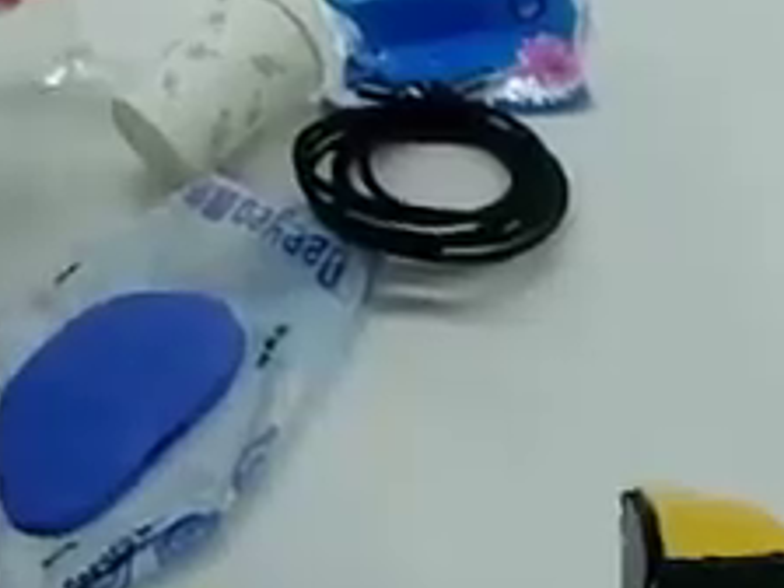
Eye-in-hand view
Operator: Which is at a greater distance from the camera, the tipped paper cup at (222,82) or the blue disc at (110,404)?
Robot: The tipped paper cup is further away.
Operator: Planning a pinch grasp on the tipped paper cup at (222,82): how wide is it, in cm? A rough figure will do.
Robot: My estimate is 6 cm.
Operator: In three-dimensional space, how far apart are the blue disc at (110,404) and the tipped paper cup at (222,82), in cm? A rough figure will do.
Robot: ~14 cm
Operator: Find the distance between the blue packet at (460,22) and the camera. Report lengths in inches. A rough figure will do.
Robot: It's roughly 14 in from the lens.
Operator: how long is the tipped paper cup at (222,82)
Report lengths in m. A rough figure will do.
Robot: 0.10 m, roughly.
